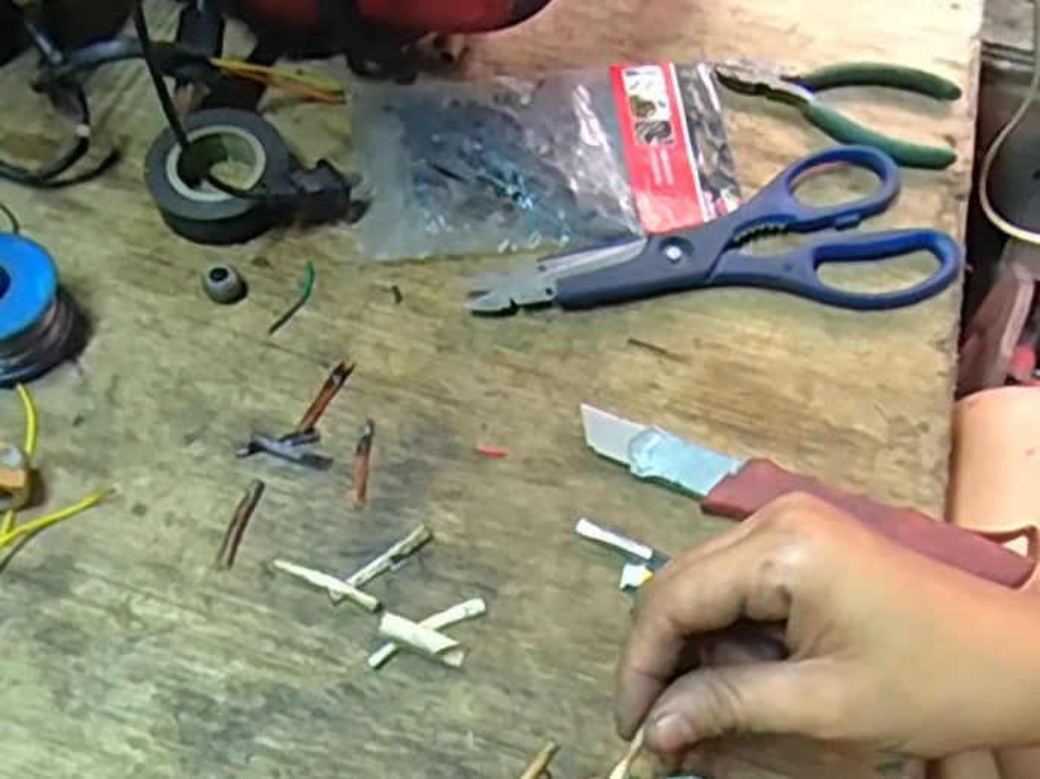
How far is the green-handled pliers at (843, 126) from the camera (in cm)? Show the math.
Edge pixels: (713, 67), (956, 160)
Physical size across the line of sight: about 12.1 cm
Size in the image = sqrt((956 - 713)^2 + (160 - 67)^2) = 260 px
Focal length: about 1030 px
Distance = focal length * physical size / size in the image = 1030 * 12.1 / 260 = 47.9 cm
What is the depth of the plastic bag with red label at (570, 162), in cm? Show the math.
Edge pixels: (358, 187), (733, 157)
Physical size across the line of sight: about 17.1 cm
Size in the image = sqrt((733 - 358)^2 + (187 - 157)^2) = 376 px
Distance = focal length * physical size / size in the image = 1030 * 17.1 / 376 = 46.8 cm
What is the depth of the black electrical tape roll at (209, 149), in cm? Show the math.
Edge pixels: (144, 172), (288, 172)
Physical size across the line of sight: about 6.3 cm
Size in the image = 288 - 144 = 144 px
Distance = focal length * physical size / size in the image = 1030 * 6.3 / 144 = 45.1 cm
